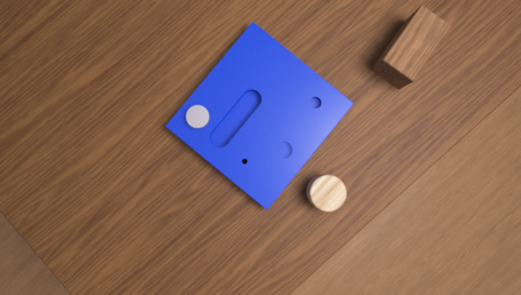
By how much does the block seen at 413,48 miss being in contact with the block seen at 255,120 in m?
0.053
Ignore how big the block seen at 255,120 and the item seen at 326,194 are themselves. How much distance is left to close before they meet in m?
0.021
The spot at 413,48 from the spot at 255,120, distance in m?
0.202
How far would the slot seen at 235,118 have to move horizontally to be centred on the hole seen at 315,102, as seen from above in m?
0.100
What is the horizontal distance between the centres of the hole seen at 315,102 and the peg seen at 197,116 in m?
0.144
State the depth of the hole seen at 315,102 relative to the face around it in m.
0.009
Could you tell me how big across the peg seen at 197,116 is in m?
0.028
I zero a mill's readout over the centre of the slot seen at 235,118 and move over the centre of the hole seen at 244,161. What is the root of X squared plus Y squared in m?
0.053
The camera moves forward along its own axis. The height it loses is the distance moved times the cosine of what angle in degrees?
3
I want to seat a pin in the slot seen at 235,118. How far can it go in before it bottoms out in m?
0.012
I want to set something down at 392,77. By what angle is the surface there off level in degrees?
90
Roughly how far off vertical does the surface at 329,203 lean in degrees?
90
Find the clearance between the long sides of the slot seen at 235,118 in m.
0.024
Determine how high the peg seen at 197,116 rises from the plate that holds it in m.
0.008
